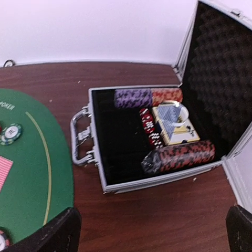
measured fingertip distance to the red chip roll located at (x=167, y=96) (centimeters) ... 28.9
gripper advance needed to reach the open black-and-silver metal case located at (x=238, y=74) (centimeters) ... 18.2
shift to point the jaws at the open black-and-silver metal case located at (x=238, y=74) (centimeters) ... 12.5 right, 6.1 up
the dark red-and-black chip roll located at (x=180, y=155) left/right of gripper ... right
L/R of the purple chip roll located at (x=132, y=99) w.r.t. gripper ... left
